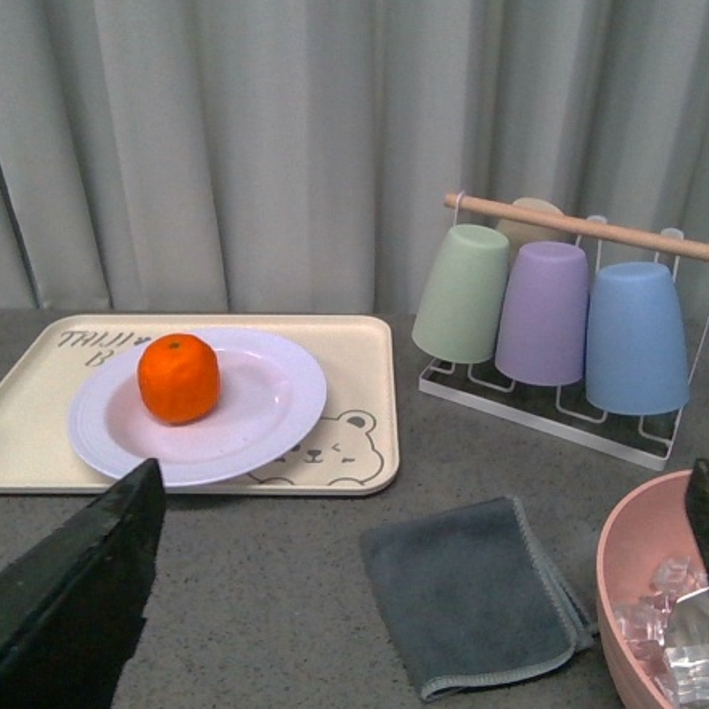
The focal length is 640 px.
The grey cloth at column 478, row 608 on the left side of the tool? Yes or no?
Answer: no
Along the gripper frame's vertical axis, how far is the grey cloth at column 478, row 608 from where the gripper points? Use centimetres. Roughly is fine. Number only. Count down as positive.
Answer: 29
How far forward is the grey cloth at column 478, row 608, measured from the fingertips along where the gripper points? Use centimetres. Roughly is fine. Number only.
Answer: 19
